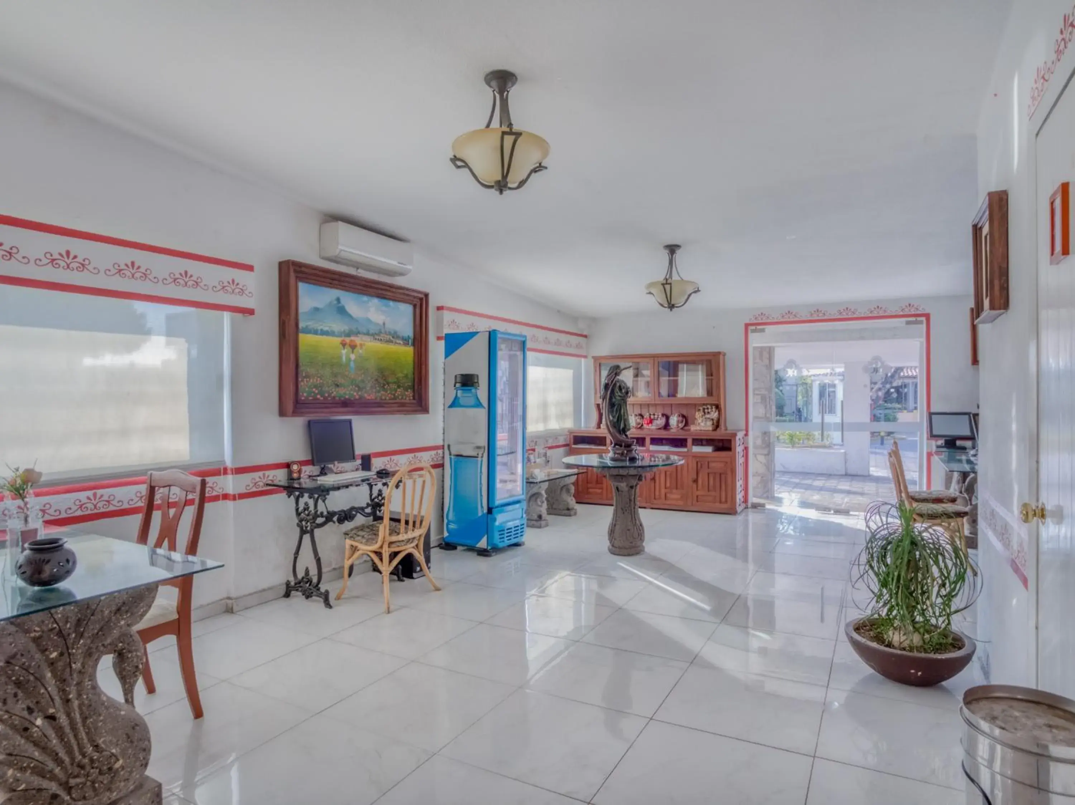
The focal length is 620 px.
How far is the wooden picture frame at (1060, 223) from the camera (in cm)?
154.7
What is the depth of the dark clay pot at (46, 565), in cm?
195.1
